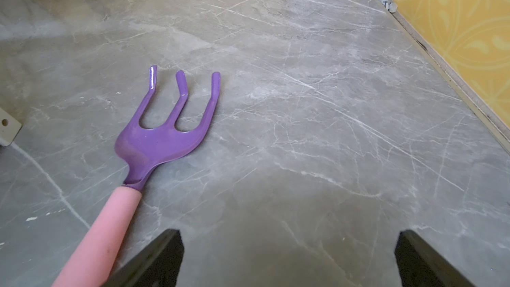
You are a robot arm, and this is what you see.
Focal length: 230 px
The range from the camera to the purple garden fork located at x=147, y=148 is 19 cm.
Lining my fingers up with the purple garden fork located at x=147, y=148 takes a sideways move of 11 cm left.
